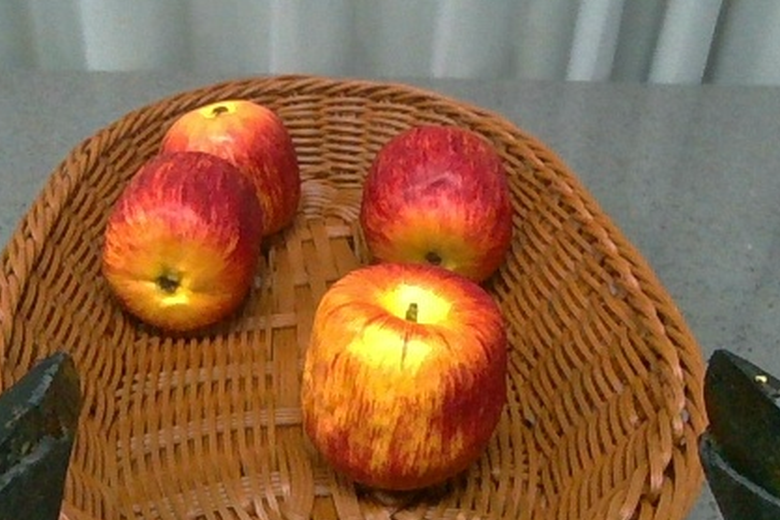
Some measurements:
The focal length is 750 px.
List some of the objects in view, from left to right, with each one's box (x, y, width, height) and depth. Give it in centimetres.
- red apple: [103, 152, 159, 179]; 29.1 cm
- red apple: [161, 99, 140, 137]; 35.6 cm
- red apple: [301, 264, 206, 226]; 22.1 cm
- red apple: [359, 125, 154, 156]; 31.7 cm

